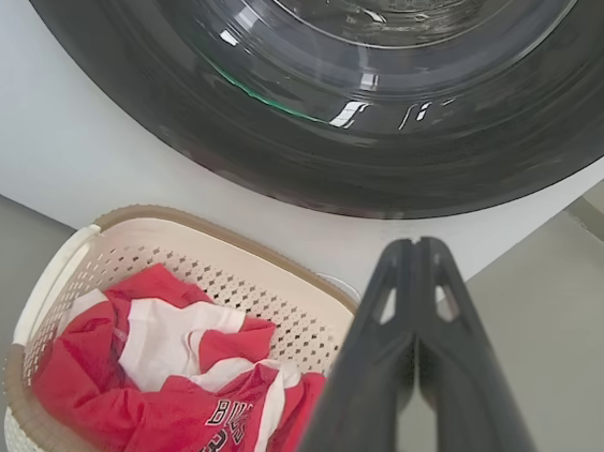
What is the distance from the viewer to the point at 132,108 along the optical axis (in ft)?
1.358

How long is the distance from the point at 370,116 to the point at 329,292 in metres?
0.211

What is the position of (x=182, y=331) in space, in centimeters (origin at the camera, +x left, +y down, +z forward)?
(10.7, 9.8, 53.8)

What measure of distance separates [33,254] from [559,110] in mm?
499

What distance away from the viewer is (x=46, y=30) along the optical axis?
0.412 meters

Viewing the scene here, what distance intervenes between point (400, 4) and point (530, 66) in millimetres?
113

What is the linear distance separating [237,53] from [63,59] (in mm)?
136

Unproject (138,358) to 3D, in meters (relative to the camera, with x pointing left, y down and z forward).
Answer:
(0.134, 0.112, 0.497)

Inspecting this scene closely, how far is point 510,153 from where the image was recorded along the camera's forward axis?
0.371 metres

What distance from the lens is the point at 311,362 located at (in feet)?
1.872

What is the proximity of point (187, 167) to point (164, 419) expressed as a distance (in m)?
0.202

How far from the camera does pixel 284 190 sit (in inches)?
16.96

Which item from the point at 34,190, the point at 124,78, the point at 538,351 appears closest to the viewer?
the point at 124,78

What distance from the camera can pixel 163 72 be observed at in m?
0.388

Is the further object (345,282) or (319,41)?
(345,282)

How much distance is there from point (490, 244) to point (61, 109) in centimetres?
39.5

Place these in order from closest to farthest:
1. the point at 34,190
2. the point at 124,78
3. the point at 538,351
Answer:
the point at 124,78, the point at 34,190, the point at 538,351

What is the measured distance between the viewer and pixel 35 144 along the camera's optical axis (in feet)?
1.644

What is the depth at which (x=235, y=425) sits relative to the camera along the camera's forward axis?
1.484 ft

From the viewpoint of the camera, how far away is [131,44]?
1.237ft

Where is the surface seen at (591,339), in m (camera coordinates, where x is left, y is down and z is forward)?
(-0.599, 0.244, 1.025)

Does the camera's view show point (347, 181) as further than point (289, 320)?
No
